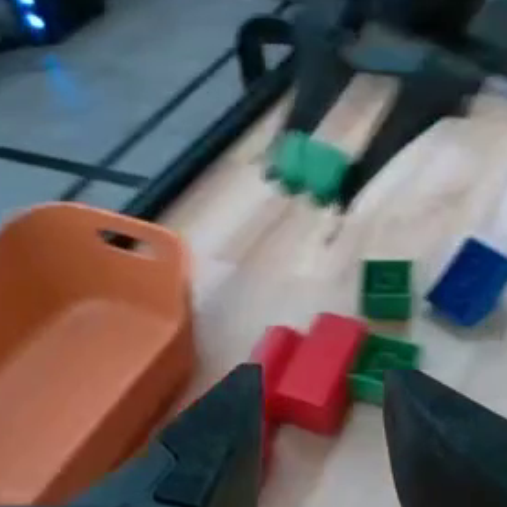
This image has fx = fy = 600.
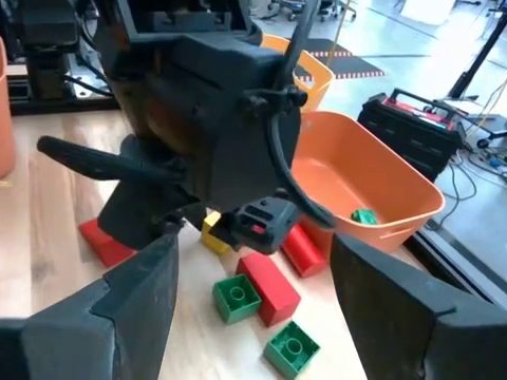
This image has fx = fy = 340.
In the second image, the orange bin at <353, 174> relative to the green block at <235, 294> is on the right.
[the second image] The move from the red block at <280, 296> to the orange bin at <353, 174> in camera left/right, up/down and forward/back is 129mm to the right, 115mm up and 170mm forward.
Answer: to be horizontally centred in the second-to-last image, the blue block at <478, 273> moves left.
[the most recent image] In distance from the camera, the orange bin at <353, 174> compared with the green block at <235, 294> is farther.
